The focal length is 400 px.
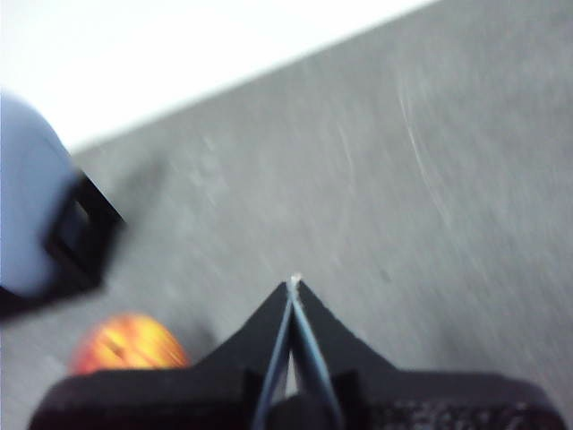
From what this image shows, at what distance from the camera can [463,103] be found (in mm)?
460

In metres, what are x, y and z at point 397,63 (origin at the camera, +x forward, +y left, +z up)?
(0.591, -0.151, 0.220)

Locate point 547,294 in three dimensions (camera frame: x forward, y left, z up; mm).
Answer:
(269, -168, -54)

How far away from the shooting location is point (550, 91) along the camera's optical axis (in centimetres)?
42.2

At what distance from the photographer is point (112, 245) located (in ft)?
1.62

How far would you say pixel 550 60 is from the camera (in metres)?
0.46

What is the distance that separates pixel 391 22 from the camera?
70.9 cm

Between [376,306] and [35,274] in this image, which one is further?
[35,274]

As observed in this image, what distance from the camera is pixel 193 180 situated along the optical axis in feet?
1.78

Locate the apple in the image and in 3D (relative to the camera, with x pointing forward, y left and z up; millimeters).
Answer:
[130,343], at (279, 112, -89)

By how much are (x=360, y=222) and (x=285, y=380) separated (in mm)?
276

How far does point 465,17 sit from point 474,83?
214 millimetres

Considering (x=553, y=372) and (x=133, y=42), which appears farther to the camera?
(x=133, y=42)

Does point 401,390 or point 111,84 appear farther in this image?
point 111,84

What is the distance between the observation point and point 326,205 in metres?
0.41

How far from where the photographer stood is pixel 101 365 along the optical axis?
0.889ft

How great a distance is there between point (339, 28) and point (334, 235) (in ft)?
1.59

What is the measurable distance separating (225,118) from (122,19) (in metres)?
0.23
